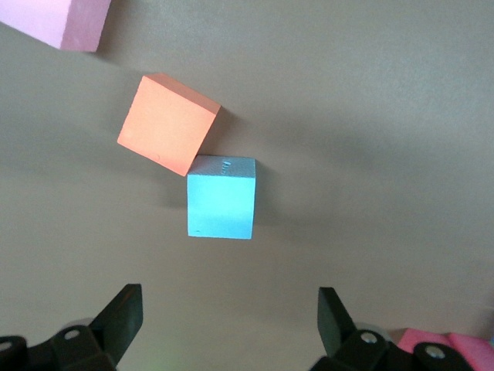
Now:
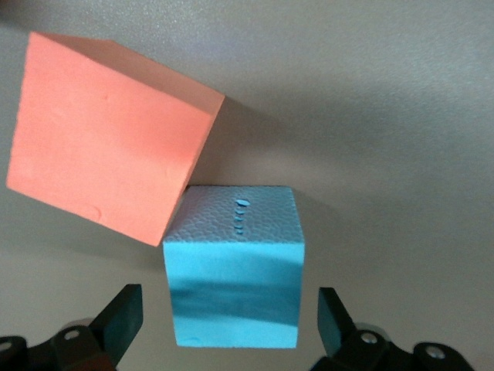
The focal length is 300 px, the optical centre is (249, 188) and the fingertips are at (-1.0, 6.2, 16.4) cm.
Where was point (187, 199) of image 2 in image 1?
[198, 160]
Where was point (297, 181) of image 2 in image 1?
[258, 155]
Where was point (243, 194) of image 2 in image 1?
[227, 159]
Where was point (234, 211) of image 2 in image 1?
[222, 166]
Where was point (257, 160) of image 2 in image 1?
[237, 142]
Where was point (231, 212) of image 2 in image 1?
[221, 166]
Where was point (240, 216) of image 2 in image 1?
[225, 168]
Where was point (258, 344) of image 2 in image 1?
[231, 235]
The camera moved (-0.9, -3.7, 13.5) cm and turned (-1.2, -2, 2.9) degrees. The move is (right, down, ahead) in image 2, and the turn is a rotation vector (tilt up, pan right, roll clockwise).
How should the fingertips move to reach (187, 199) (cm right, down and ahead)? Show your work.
In image 1: (198, 160)
Lens distortion: small
With the camera's turn undone = (198, 160) rotated by (1.2, 2, -2.9) degrees = (207, 156)
Disparity in y = 156 - 199 = -43 px
Pixels from centre = 156 - 188 = -32 px
Depth = (focal length * move down - pixels from centre * move ahead) / disparity = (300 * (-3.7) - (-32) * 13.5) / (-43) = (-1110 - (-432)) / (-43) = -678 / (-43) = 15.8 cm
Right of the camera = (x - centre x) * depth / focal length = (187 - 249) * 15.8 / 300 = -3.3 cm
Down from the camera = (y - centre y) * depth / focal length = (199 - 188) * 15.8 / 300 = 0.6 cm
From the fingertips = (right, down, depth) - fingertips = (-3.3, 0.6, 15.8) - (-1.0, 6.2, 16.4) = (-2.3, -5.6, -0.6) cm
Between the fingers? no
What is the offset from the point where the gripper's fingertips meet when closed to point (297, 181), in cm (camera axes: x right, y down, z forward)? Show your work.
In image 1: (258, 155)
Lens distortion: small
With the camera's turn undone = (258, 155) rotated by (1.2, 2, -2.9) degrees = (267, 148)
Disparity in y = 148 - 181 = -33 px
Pixels from centre = 148 - 188 = -40 px
Depth = (focal length * move down - pixels from centre * move ahead) / disparity = (300 * (-3.7) - (-40) * 13.5) / (-33) = (-1110 - (-540)) / (-33) = -570 / (-33) = 17.3 cm
Right of the camera = (x - centre x) * depth / focal length = (297 - 249) * 17.3 / 300 = 2.8 cm
Down from the camera = (y - centre y) * depth / focal length = (181 - 188) * 17.3 / 300 = -0.4 cm
From the fingertips = (right, down, depth) - fingertips = (2.8, -0.4, 17.3) - (-1.0, 6.2, 16.4) = (3.8, -6.6, 0.9) cm
Between the fingers? no
